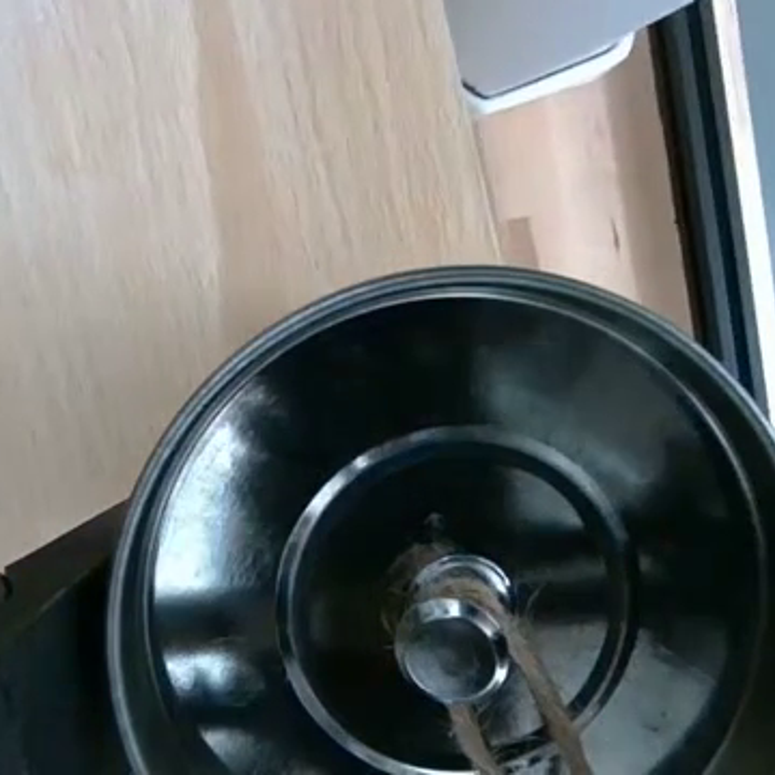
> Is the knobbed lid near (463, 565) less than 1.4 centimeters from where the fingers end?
No
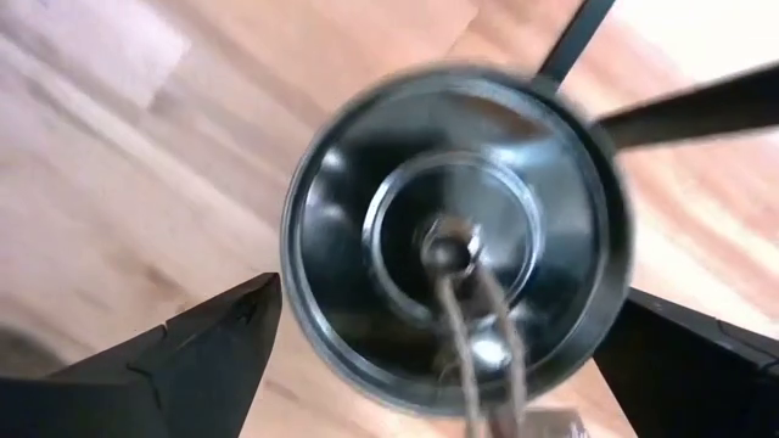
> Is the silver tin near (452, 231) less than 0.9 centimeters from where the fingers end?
No
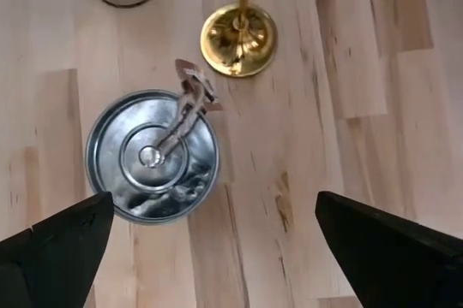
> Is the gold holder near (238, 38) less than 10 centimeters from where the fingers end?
No
